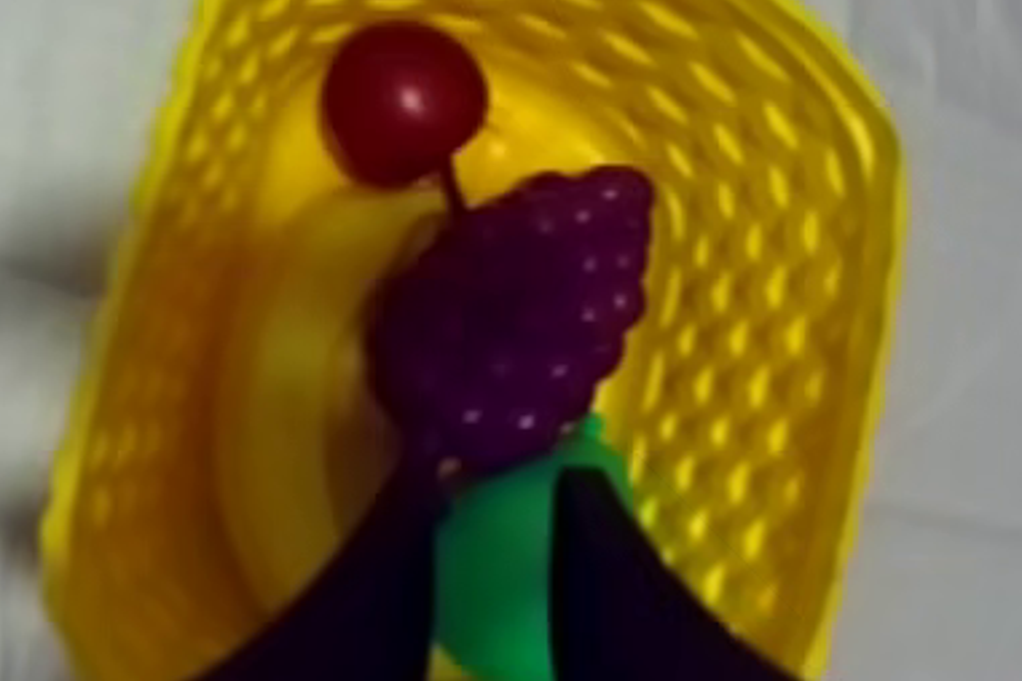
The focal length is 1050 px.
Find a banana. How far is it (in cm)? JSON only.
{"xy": [291, 408], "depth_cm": 28.6}
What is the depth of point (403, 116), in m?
0.276
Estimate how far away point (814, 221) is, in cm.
28.1
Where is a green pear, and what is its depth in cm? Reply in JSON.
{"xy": [502, 559], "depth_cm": 25.7}
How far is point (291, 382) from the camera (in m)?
0.287
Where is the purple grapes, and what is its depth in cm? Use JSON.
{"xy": [516, 315], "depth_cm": 26.9}
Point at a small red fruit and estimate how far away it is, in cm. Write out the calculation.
Position in the image: (403, 100)
Opposite edges: (379, 189), (426, 24)
Size in the image = sqrt((426 - 379)**2 + (189 - 24)**2) = 172 px
Physical size ~ 4.8 cm
Depth = focal length * physical size / size in the image = 1050 * 4.8 / 172 = 29.3 cm
